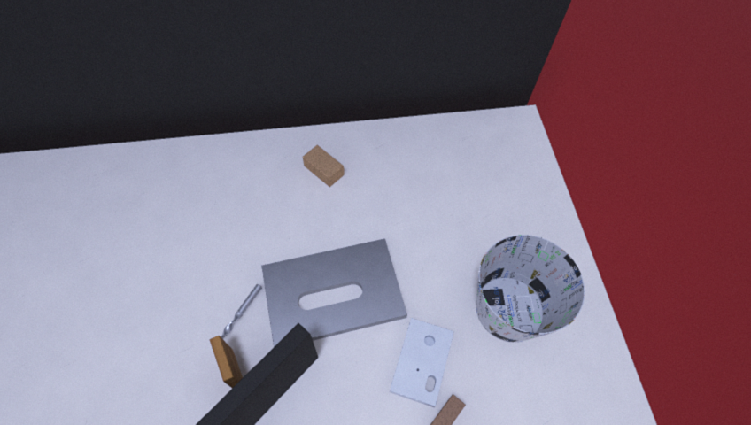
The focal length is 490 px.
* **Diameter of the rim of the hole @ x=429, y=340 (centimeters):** 1.6
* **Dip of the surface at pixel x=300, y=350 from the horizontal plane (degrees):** 89
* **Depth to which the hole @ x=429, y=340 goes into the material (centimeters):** 1.1
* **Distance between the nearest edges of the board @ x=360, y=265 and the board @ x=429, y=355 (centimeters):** 0.7
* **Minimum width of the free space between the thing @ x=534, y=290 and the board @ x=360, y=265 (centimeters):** 10.6
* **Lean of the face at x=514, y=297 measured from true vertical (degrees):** 90
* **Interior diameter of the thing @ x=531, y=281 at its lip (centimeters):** 14.1
